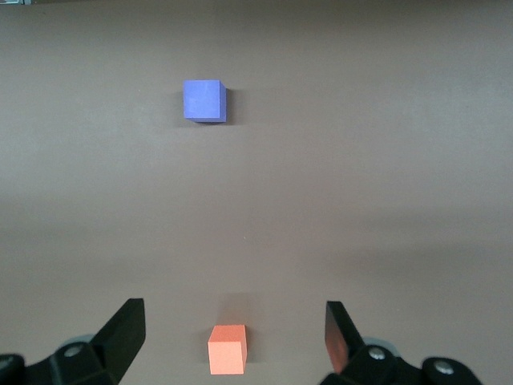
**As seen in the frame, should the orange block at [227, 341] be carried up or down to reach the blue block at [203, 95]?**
Up

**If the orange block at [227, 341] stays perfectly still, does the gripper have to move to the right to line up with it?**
No

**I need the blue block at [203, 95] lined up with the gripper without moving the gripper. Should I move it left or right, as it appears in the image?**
Right

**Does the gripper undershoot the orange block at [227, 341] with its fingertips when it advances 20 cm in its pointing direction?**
Yes

